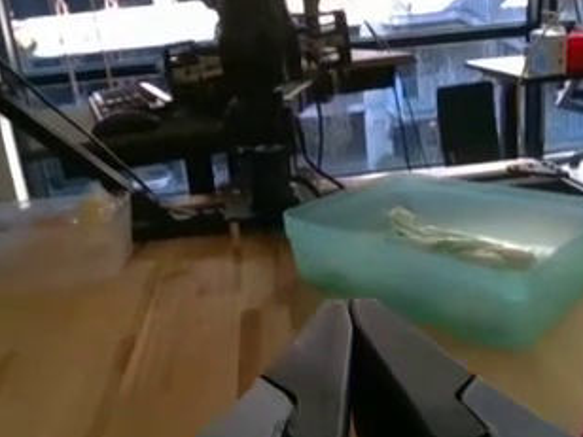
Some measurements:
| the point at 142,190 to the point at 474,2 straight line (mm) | 3275 |
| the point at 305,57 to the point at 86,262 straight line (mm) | 307 |
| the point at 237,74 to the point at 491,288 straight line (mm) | 299 |
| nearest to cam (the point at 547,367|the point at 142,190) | point at 547,367 |
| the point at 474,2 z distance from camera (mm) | 3532 |
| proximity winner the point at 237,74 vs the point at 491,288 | point at 491,288 |
